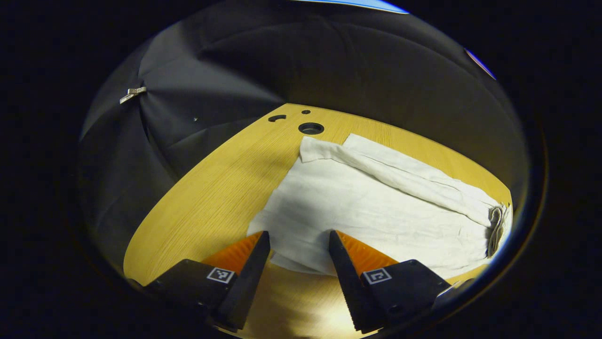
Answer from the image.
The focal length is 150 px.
If I'm looking through this camera, how far away is pixel (335,264)? -> Approximately 10.4 cm
If I'm looking through this camera, how far away is pixel (234,66)? -> Approximately 28.0 cm
If I'm looking through this camera, how far away is pixel (392,191)? -> Approximately 17.5 cm
If I'm looking through this camera, how far away is pixel (318,280)? -> Approximately 10.7 cm
